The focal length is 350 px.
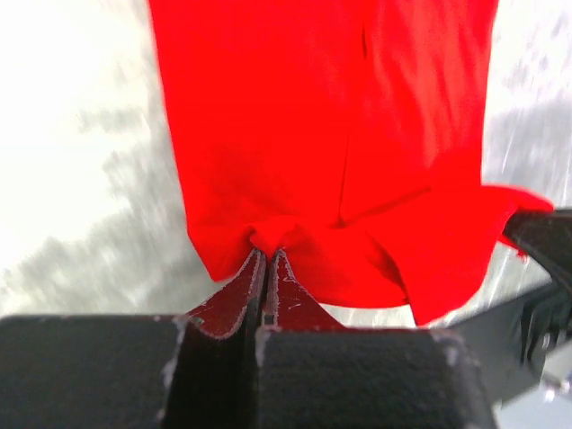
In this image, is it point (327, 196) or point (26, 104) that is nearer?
point (26, 104)

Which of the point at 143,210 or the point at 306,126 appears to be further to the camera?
the point at 306,126

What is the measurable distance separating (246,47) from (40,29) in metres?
0.08

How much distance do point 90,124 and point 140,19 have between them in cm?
4.8

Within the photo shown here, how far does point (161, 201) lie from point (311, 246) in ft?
0.24

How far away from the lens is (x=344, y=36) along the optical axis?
181mm

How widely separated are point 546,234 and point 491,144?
0.10 metres

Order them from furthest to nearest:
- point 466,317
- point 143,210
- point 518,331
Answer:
point 518,331, point 466,317, point 143,210

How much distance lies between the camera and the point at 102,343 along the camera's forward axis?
3.2 cm

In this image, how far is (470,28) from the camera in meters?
0.22

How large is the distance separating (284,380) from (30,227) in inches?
6.09

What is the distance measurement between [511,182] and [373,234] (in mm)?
172

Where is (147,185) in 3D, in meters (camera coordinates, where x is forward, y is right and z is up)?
(0.160, -0.063, 0.013)

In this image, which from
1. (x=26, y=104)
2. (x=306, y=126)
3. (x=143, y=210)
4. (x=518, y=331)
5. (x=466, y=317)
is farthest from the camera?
(x=518, y=331)

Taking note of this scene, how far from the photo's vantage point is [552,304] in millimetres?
346

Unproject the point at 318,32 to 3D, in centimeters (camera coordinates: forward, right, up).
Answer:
(17.4, 1.6, 9.0)

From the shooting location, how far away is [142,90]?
15.0cm

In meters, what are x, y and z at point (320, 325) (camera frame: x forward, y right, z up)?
(0.078, 0.008, -0.024)

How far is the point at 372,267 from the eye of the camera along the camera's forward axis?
17.7cm

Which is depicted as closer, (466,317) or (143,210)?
(143,210)

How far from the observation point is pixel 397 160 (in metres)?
0.21

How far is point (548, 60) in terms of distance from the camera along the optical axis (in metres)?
0.27

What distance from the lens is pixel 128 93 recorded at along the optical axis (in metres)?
0.15
